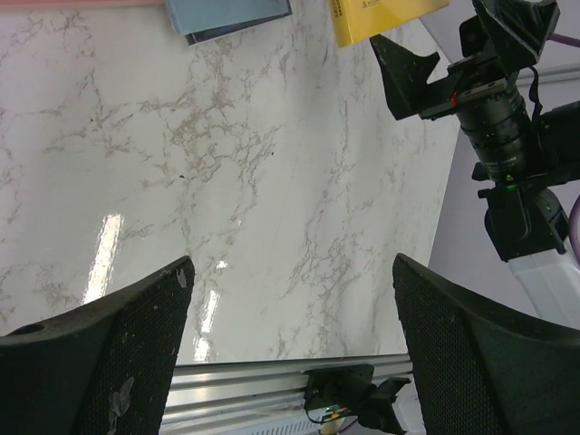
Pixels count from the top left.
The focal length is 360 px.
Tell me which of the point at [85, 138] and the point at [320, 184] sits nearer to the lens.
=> the point at [85, 138]
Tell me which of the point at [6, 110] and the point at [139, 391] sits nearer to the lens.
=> the point at [139, 391]
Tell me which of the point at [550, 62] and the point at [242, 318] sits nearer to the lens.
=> the point at [242, 318]
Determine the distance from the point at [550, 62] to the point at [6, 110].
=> 99.3 cm
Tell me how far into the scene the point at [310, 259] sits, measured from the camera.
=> 59.0 cm
